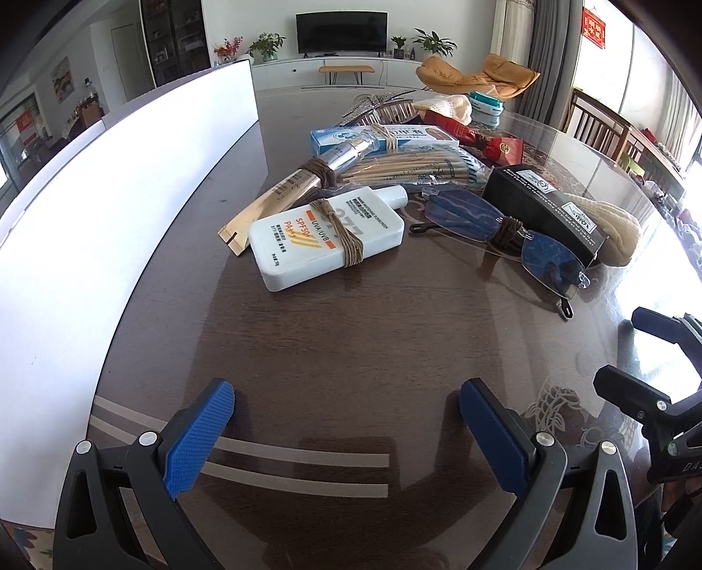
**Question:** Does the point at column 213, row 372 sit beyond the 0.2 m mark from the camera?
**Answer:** No.

